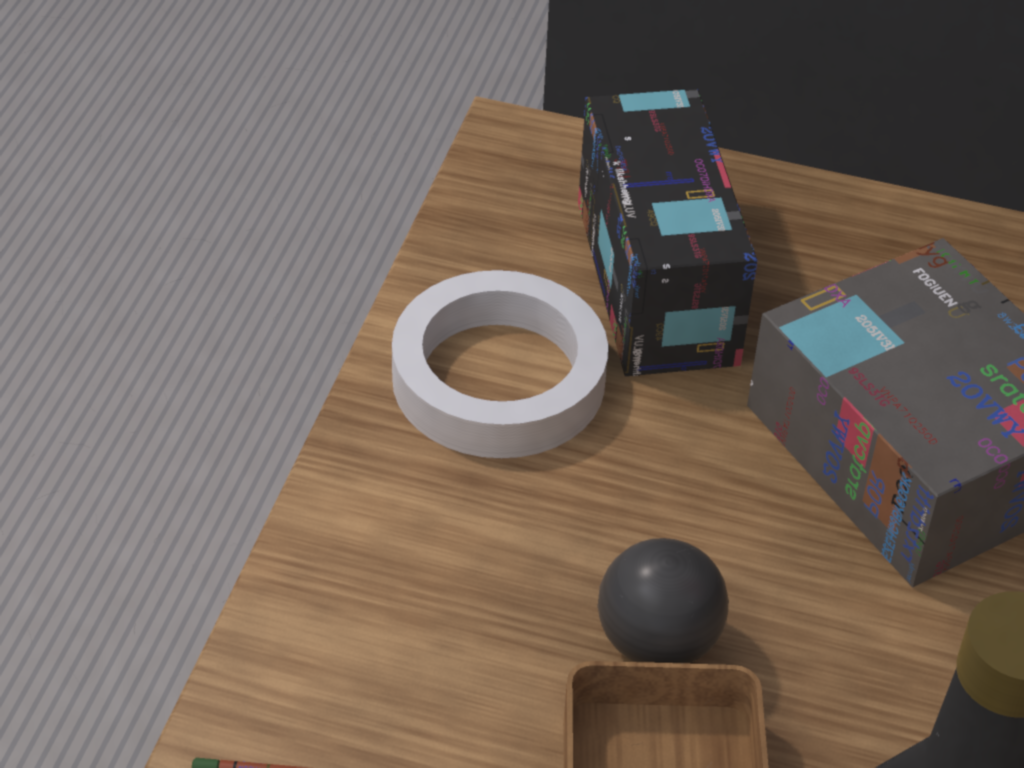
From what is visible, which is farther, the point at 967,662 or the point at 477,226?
the point at 477,226

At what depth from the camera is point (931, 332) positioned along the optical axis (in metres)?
0.99

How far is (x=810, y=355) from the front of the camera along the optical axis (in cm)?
97.3

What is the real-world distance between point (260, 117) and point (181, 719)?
1556mm

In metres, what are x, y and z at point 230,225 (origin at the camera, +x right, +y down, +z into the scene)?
(-0.301, -0.170, 2.260)

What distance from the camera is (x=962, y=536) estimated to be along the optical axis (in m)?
0.95

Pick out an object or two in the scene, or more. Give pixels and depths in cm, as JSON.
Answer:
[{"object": "box", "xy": [665, 233], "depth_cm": 101.5}]

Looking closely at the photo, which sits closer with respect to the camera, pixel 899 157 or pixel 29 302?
pixel 899 157

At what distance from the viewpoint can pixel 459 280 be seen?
1059 mm

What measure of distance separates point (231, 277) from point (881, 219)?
3.853 feet

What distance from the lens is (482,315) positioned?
41.98 inches

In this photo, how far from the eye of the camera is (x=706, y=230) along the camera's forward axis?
1.02 metres

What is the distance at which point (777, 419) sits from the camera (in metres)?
1.02

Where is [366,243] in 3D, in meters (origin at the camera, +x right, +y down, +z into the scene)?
(-0.155, -0.149, 2.247)

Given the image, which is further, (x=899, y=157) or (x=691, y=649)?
(x=899, y=157)

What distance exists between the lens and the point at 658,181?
1.04 metres

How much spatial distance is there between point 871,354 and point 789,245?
159 mm

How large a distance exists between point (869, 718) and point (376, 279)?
1354 millimetres
